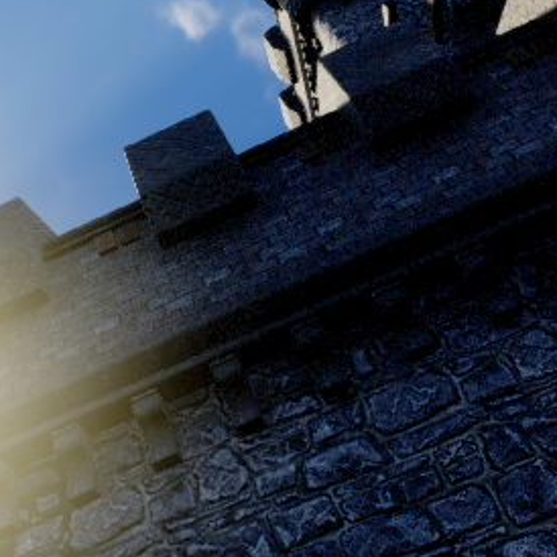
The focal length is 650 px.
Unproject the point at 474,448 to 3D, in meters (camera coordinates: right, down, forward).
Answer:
(1.88, 1.67, 6.32)

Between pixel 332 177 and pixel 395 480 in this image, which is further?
pixel 332 177

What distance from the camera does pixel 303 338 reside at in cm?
724

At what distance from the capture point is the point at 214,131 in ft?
29.9

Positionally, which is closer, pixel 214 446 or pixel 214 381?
pixel 214 446

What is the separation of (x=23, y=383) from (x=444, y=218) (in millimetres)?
5318

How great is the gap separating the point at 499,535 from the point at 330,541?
4.93 ft

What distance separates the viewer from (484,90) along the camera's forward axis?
913 cm

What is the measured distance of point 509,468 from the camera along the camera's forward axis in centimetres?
611

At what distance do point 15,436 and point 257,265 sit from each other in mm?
3506

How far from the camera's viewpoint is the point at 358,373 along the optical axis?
7.20m

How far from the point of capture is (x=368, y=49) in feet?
31.1

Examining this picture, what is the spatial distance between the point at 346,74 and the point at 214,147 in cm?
203

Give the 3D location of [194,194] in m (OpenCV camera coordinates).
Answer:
(-1.13, -1.05, 8.56)

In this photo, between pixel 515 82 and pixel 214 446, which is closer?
pixel 214 446

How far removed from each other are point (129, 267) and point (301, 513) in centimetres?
402

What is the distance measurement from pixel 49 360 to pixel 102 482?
1714 millimetres

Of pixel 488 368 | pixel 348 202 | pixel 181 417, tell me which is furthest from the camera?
pixel 348 202

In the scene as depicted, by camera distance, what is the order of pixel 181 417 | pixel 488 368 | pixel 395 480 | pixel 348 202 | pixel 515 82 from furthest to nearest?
pixel 515 82, pixel 348 202, pixel 181 417, pixel 488 368, pixel 395 480

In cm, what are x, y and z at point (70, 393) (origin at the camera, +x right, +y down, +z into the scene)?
(-246, 136, 733)

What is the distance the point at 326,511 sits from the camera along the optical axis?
20.3ft

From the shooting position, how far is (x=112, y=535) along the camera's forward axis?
21.3 ft

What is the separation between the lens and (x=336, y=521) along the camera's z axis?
6.10m
